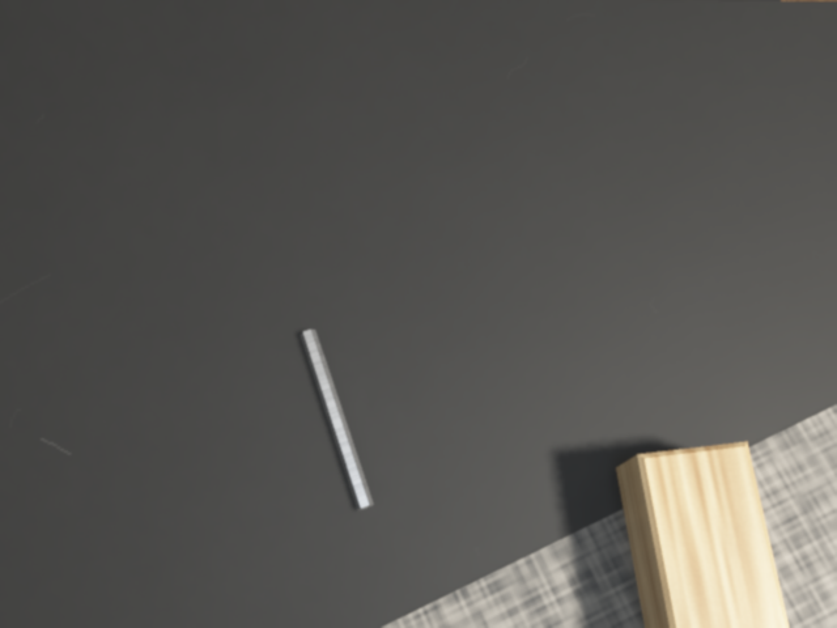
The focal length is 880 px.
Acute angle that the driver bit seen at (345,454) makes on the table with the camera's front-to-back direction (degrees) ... 16
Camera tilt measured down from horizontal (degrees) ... 73
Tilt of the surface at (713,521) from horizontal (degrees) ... 0
